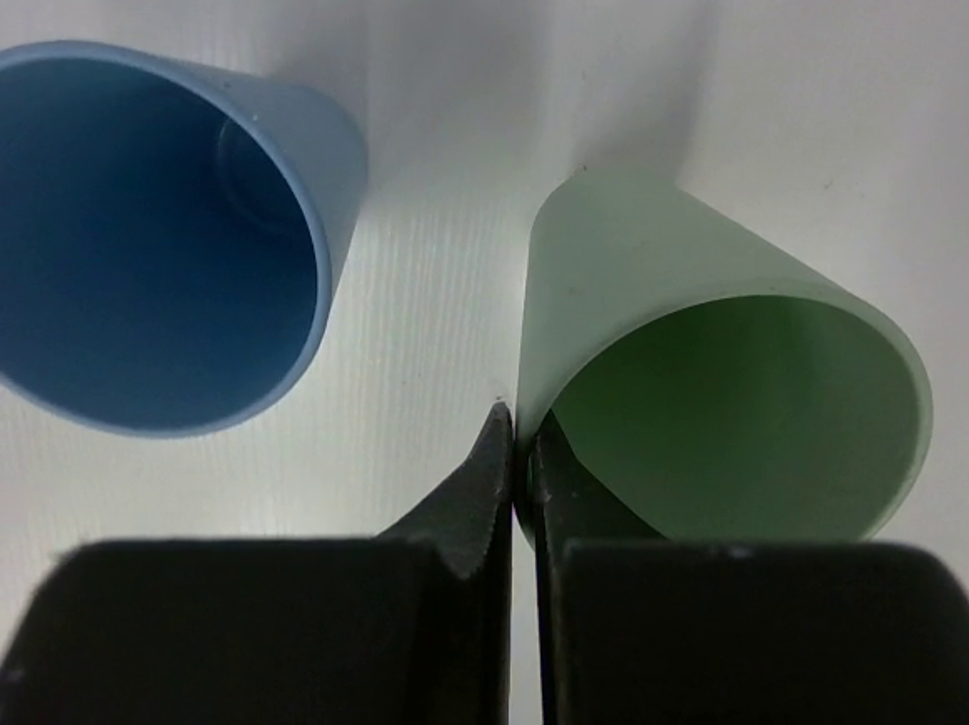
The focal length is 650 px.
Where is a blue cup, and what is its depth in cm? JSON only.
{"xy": [179, 199], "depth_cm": 22.3}
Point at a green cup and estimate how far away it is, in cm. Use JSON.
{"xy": [743, 400], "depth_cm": 18.8}
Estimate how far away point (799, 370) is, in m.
0.172
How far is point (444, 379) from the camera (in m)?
0.295
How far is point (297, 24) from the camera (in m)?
0.233
